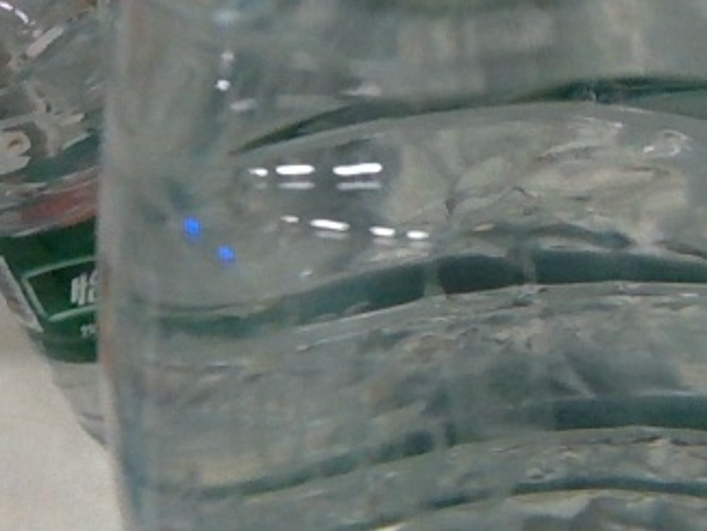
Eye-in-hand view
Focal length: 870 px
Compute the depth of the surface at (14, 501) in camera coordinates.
Depth: 340 millimeters.
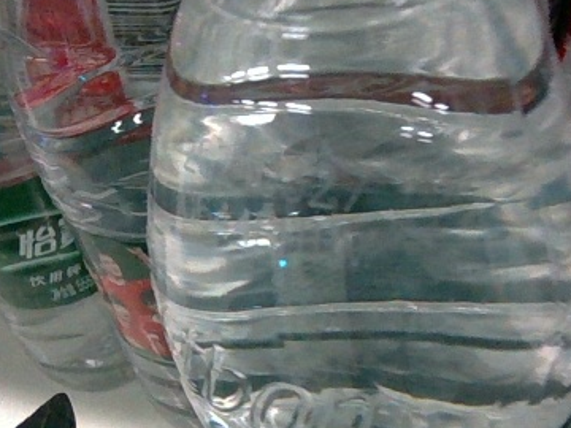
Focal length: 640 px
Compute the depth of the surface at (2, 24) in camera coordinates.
Depth: 145 millimeters.
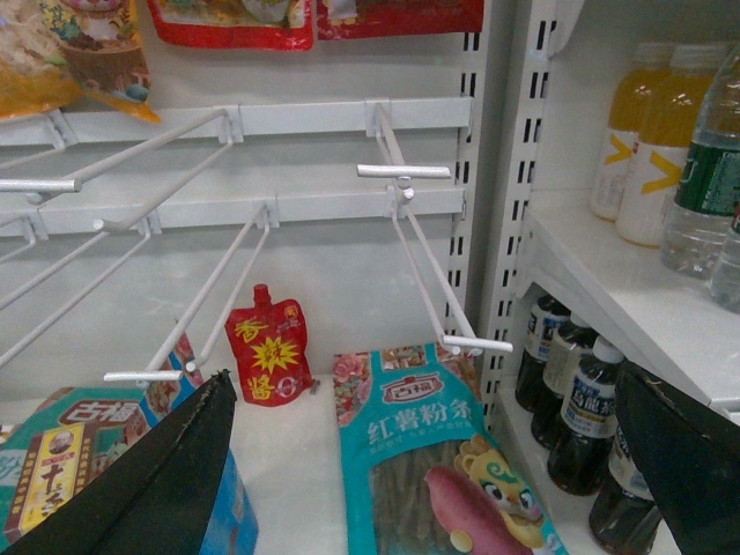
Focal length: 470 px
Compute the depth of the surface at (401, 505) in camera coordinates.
Depth: 451 millimeters.
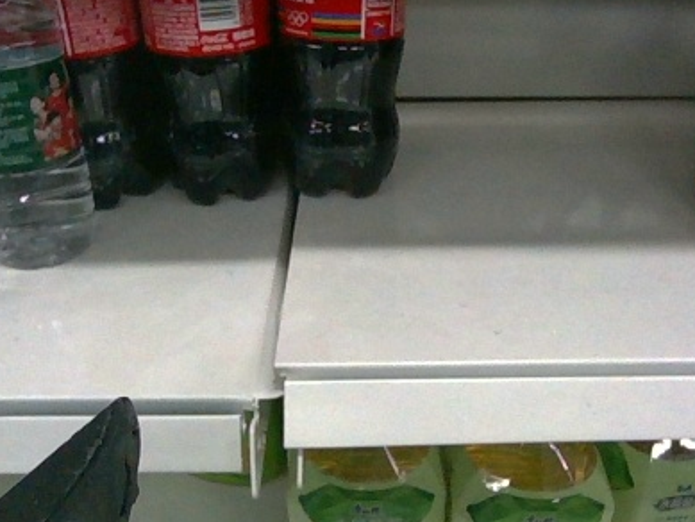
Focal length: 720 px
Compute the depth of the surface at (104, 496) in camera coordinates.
Depth: 89 millimeters.
